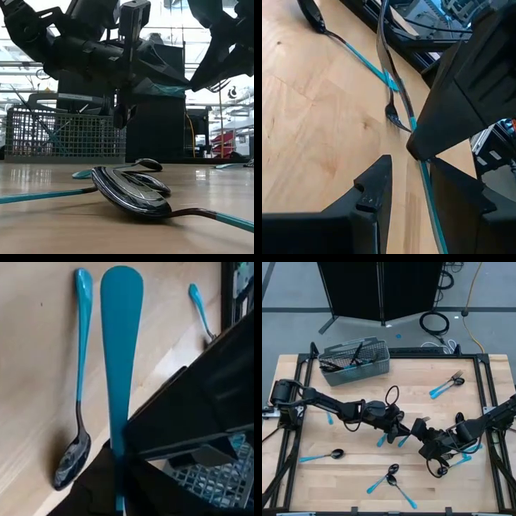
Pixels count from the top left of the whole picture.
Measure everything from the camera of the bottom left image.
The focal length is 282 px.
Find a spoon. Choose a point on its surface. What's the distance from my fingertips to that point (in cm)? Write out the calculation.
Where the fingertips would meet: at (114, 457), depth: about 10.9 cm
Spoon: at (78, 383), depth: about 24.6 cm
Forward = object depth - fingertip depth = 24.6 - 10.9 = 13.7 cm
Right of the fingertips: about -1.8 cm
Down from the fingertips: about -4.1 cm
Total distance = sqrt(forward^2 + right^2 + down^2) = sqrt(13.7^2 + (-1.8)^2 + (-4.1)^2) = 14.4 cm
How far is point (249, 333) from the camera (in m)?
0.113
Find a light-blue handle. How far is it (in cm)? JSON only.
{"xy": [121, 331], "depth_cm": 9.4}
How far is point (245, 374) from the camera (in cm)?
11.3
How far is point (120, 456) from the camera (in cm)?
9.7
